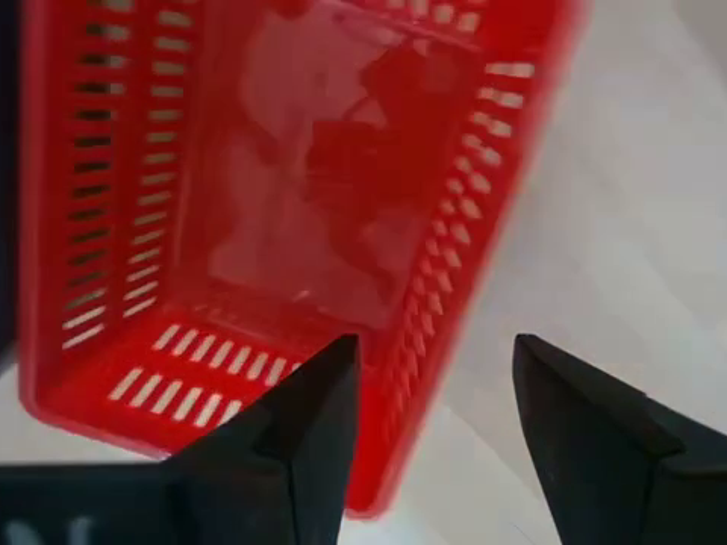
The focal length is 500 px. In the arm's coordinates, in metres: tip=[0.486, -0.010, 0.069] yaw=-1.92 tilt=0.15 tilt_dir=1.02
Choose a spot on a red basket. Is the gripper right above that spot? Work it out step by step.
Red basket: pixel (277, 143)
Where the gripper would land: (456, 281)
Error right in the image: about -0.063 m
Error up in the image: about 0.040 m
Image right, in the arm's axes = (cos(yaw), sin(yaw)) = (cos(-1.92), sin(-1.92)) = (-0.342, -0.940)
Image up, in the arm's axes = (-sin(yaw), cos(yaw)) = (0.940, -0.342)
Move = error right * image right + error up * image up = -0.063 * (-0.342, -0.940) + 0.040 * (0.940, -0.342) = (0.059, 0.046) m
Goal = tip + move = (0.486, -0.010) + (0.059, 0.046) = (0.545, 0.036) m
Distance to move = sqrt(0.059^2 + 0.046^2) = 0.075 m
Lined up (within 0.02 m)? 0.075 >= 0.02, so no
